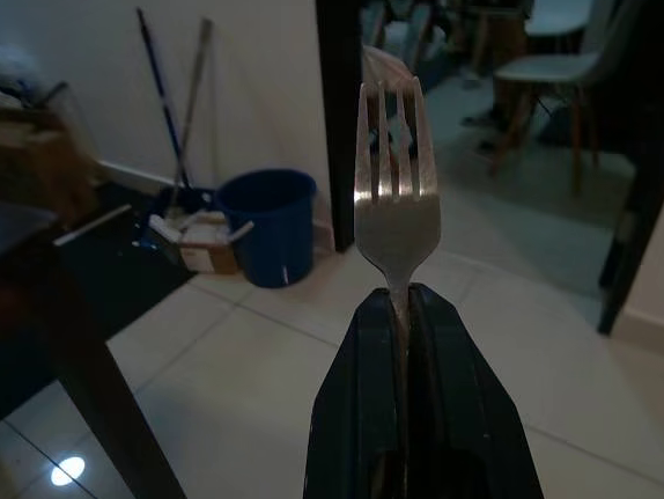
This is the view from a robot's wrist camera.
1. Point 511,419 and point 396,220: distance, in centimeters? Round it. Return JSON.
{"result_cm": 6}
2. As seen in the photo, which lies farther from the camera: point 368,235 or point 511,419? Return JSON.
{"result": "point 368,235"}
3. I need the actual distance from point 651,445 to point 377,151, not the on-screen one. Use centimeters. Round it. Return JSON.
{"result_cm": 103}
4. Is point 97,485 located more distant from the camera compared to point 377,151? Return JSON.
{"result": true}
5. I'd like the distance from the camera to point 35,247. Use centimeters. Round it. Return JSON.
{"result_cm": 39}
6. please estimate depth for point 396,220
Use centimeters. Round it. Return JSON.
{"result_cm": 12}
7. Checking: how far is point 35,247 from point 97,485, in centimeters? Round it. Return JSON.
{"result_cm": 72}
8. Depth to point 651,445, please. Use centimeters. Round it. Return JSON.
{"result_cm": 87}
